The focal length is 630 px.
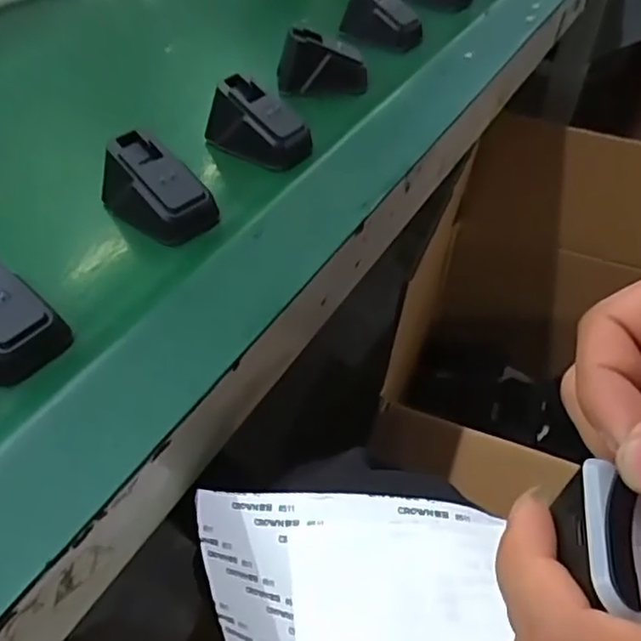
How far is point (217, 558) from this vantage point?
28.8cm

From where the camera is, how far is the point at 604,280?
35.09 inches

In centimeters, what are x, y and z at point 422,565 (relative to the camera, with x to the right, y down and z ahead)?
(4.0, 9.7, 24.8)

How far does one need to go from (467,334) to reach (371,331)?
0.848ft

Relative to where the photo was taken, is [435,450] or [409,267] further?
[409,267]

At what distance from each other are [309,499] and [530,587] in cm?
12.7

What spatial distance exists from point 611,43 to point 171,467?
35.14 inches

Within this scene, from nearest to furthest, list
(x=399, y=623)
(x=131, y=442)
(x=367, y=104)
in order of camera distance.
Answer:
(x=399, y=623), (x=131, y=442), (x=367, y=104)

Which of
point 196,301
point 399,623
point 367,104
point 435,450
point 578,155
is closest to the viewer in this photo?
point 399,623

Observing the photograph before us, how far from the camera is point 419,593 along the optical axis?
0.793 feet

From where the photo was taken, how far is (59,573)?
23.1 cm

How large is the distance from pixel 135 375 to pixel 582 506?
20.5 cm

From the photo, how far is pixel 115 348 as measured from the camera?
0.973 ft

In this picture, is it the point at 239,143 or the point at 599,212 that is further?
the point at 599,212

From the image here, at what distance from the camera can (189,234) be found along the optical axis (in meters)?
0.367

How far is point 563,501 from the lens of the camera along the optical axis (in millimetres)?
169

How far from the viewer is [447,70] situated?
20.10 inches

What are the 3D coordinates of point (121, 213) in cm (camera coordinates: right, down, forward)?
(-11.9, -6.4, 37.6)

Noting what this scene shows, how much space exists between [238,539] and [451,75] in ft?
1.320

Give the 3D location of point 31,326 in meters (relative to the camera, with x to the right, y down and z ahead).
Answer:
(-0.133, 0.003, 0.289)

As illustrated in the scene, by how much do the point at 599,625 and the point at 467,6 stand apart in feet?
2.017

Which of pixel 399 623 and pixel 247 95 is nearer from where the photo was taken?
pixel 399 623

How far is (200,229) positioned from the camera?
0.372m
